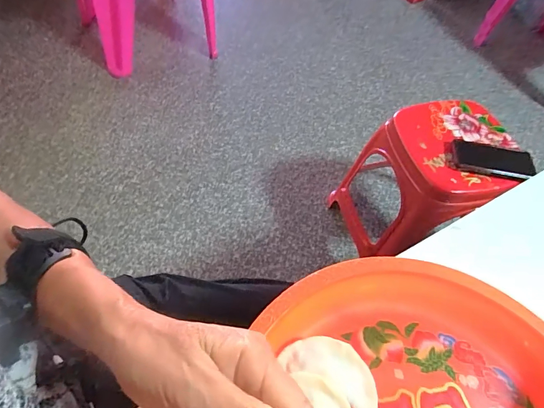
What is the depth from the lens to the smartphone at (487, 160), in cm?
76.6
